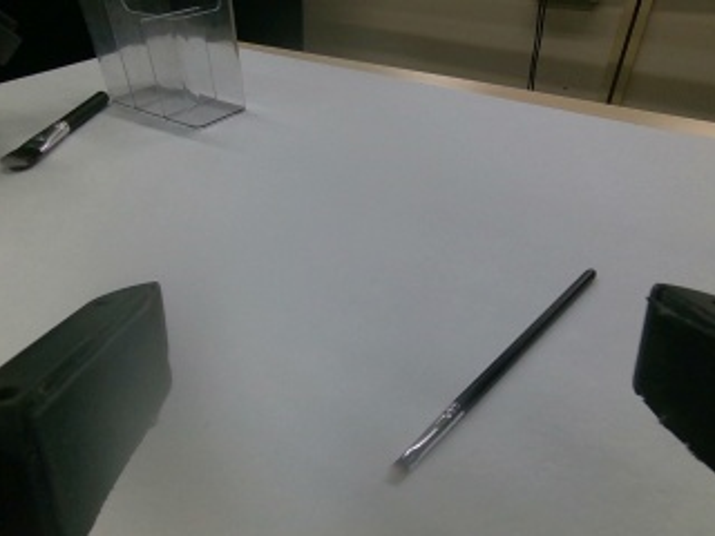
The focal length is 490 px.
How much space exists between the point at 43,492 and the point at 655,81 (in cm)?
157.2

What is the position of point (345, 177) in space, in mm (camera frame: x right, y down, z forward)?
(-8, -62, 332)

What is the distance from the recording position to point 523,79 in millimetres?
1429

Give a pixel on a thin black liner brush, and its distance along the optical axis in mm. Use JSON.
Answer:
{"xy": [497, 369], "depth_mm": 196}

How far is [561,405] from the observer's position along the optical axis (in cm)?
18.5

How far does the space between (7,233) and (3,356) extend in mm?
109

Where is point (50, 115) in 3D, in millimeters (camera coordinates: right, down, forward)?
(-276, -138, 433)

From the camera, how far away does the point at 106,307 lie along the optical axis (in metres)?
0.08

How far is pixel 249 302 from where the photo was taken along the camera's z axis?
0.769ft

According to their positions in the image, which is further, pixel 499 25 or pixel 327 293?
pixel 499 25

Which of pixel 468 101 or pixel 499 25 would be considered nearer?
pixel 468 101

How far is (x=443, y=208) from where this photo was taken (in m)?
0.30

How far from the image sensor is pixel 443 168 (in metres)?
0.34

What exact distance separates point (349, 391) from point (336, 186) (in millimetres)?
167

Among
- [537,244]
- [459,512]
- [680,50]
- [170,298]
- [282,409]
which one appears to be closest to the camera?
[459,512]

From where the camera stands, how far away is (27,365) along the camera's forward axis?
0.205 feet

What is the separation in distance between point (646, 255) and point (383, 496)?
194mm

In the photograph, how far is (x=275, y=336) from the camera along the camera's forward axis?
0.22m
